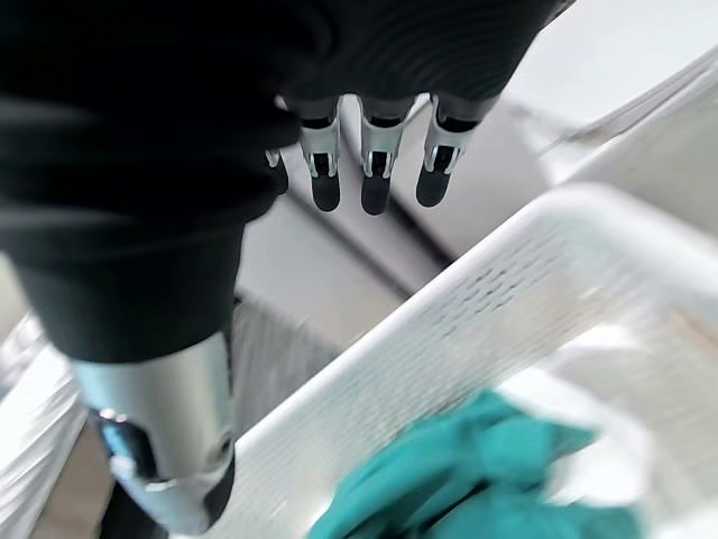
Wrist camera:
Input: Quick one: the spot at pixel x=322, y=478 or the teal cloth located at x=472, y=494, which is farther out from the camera?
(1) the spot at pixel x=322, y=478
(2) the teal cloth located at x=472, y=494
Output: 1
Input: Find the difference in distance from the camera, the spot at pixel x=493, y=377 versus the spot at pixel x=518, y=38.
(1) 9.2 in
(2) 14.3 in
Output: 1
Input: Is it the case that the spot at pixel x=324, y=465 is closer to the camera than the spot at pixel x=132, y=431?
(1) Yes
(2) No
Output: 2
Input: The spot at pixel x=695, y=384 is how far from the camera?
(1) 4.3 in
(2) 8.6 in
(3) 2.1 in
Output: 2
Input: Give the depth of the spot at pixel x=701, y=480 relative to the camera.
(1) 4.2 in
(2) 7.8 in
Output: 2
